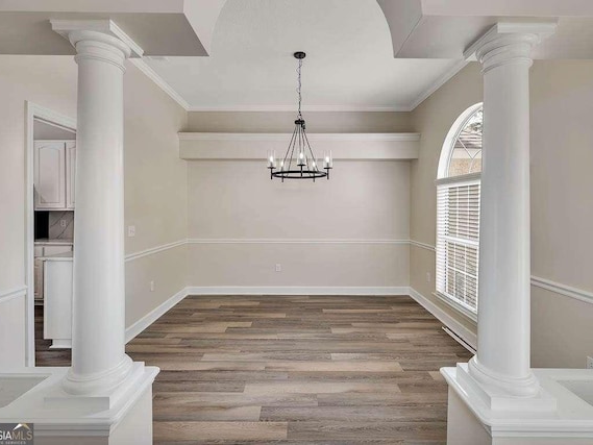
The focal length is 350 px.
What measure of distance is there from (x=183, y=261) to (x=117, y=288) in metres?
3.79

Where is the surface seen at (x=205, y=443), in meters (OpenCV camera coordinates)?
(-0.54, 1.31, 2.07)

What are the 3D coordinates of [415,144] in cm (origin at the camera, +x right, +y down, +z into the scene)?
(172, -113, 499)

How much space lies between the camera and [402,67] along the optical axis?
3.85 metres

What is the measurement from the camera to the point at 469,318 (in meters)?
3.48

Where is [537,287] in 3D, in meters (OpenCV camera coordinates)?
(1.76, 0.47, 2.52)

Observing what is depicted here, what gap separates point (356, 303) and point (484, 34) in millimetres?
3961

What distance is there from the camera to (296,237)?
5.45 m

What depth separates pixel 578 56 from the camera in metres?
1.74

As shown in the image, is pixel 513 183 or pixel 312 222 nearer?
pixel 513 183

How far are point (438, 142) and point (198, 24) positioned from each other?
3482 millimetres

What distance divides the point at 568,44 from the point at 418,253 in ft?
12.1

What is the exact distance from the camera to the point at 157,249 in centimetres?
427

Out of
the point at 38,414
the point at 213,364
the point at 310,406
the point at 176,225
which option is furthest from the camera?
the point at 176,225

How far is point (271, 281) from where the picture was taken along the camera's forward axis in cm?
549

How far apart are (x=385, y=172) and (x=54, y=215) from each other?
5.00m

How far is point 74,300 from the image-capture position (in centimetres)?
154

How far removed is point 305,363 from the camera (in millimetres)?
3085

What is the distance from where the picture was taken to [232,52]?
350 cm

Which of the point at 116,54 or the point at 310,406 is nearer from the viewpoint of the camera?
the point at 116,54

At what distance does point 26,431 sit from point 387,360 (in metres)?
2.60

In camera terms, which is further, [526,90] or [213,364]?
[213,364]

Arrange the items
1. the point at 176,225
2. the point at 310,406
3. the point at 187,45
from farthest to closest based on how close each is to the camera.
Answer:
the point at 176,225 → the point at 310,406 → the point at 187,45
